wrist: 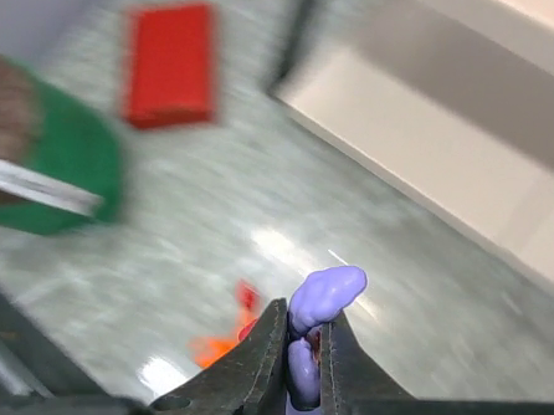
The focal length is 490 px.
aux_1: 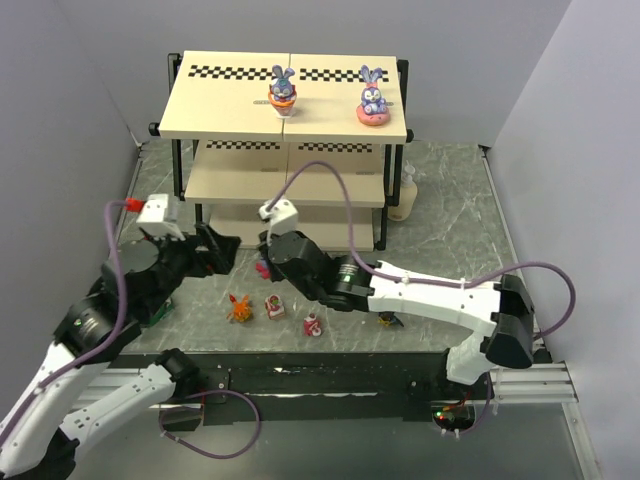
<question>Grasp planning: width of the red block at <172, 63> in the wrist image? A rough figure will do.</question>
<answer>9 cm.</answer>
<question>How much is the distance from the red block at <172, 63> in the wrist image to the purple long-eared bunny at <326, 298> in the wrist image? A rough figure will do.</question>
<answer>41 cm.</answer>
